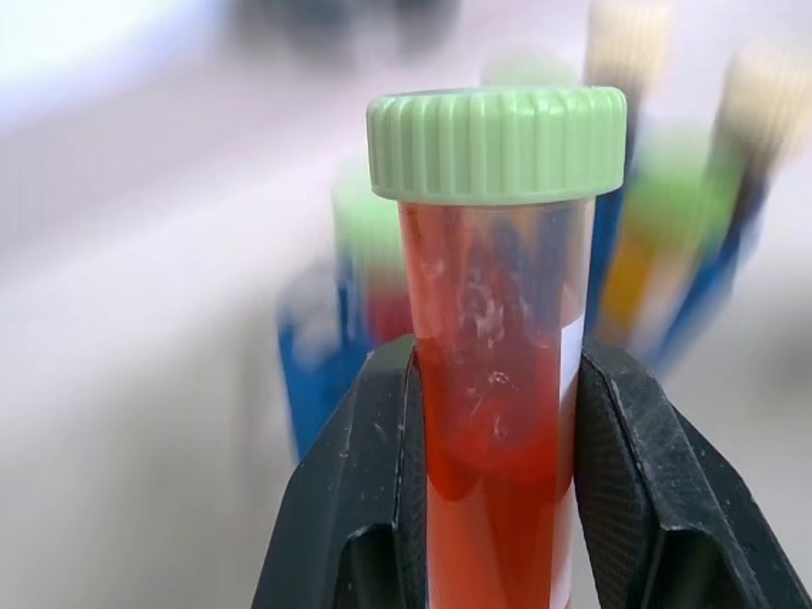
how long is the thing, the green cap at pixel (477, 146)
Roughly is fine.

Estimated 0.03 meters.

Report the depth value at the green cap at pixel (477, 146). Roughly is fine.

Maybe 0.07 meters.

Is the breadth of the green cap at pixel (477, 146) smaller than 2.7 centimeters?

Yes

